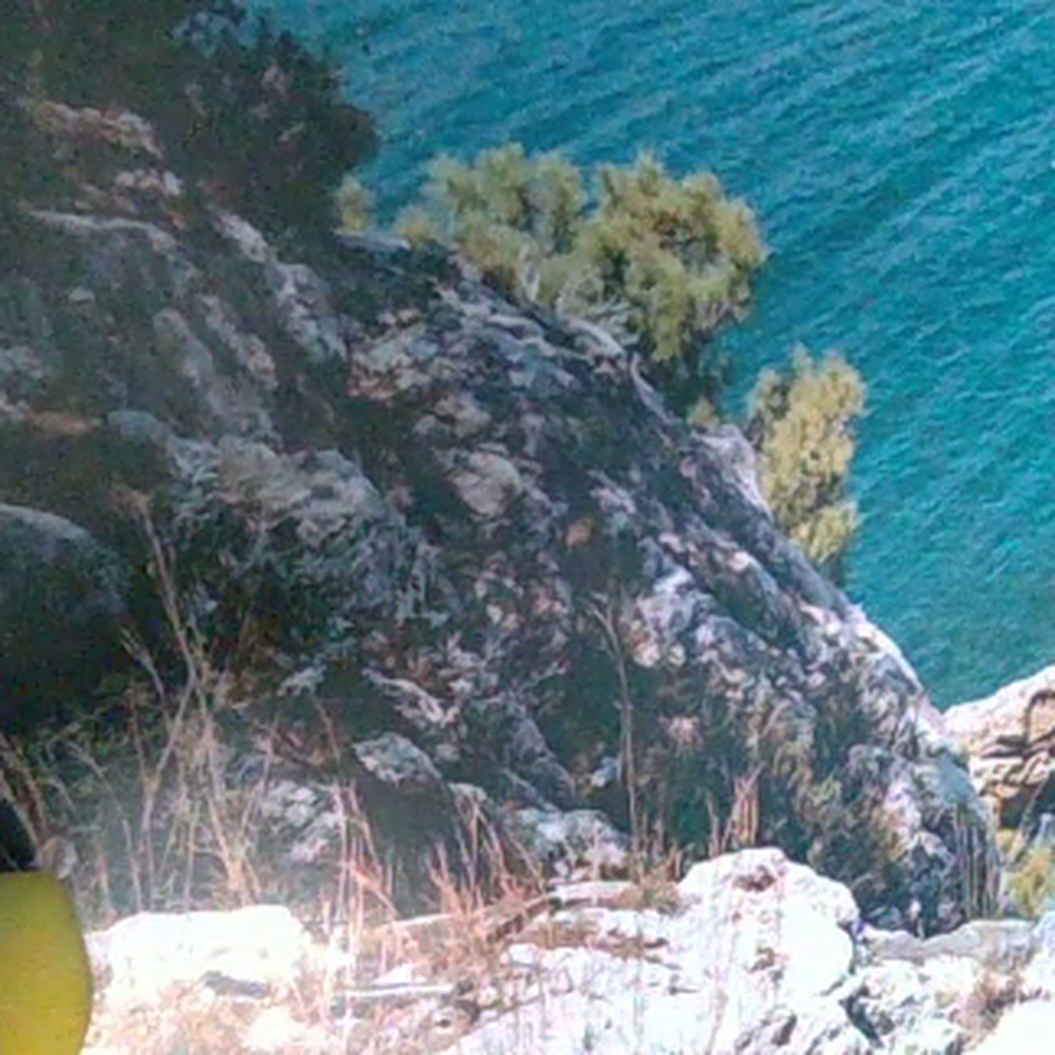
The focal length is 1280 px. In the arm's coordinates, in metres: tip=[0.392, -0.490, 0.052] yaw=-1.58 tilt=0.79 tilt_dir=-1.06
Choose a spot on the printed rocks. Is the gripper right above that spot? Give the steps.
Printed rocks: pixel (455, 553)
Spot straight below the gripper: (475, 827)
Offset right in the picture ≈ -0.001 m
Offset up in the picture ≈ 0.026 m
Picture right, in the arm's axes = (cos(yaw), sin(yaw)) = (cos(-1.58), sin(-1.58)) = (-0.009, -1.000)
Picture up, in the arm's axes = (-sin(yaw), cos(yaw)) = (1.000, -0.009)
Move = offset right × picture right + offset up × picture up = -0.001 × (-0.009, -1.000) + 0.026 × (1.000, -0.009) = (0.026, 0.001) m
New position = tip + move = (0.392, -0.490) + (0.026, 0.001) = (0.418, -0.489) m
Length of the move = √(0.026² + 0.001²) = 0.026 m
Lined up (within 0.02 m)? 0.026 ≥ 0.02, so no
